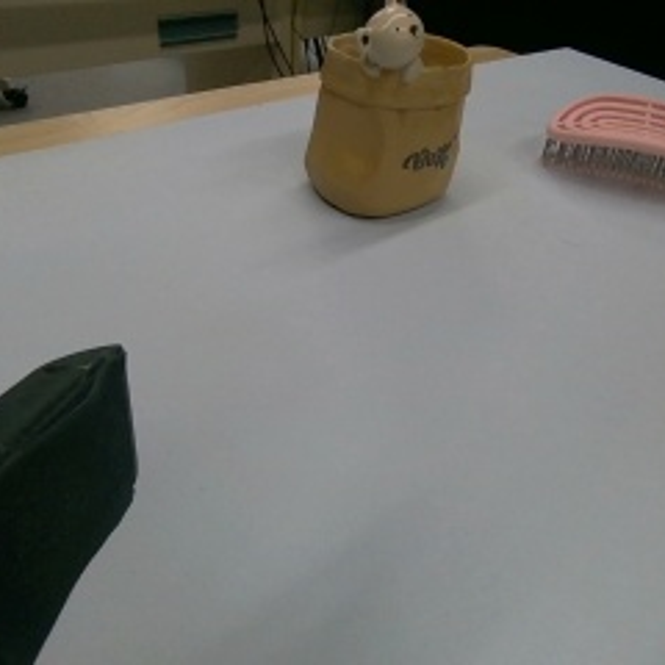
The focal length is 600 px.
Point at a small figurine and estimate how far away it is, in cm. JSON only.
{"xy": [389, 34], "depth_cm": 26.0}
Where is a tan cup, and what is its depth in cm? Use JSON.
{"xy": [383, 134], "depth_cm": 29.4}
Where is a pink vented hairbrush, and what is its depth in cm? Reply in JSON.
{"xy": [624, 137], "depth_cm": 37.2}
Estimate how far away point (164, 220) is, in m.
0.308
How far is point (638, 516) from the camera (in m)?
0.193
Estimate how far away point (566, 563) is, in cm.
17.8
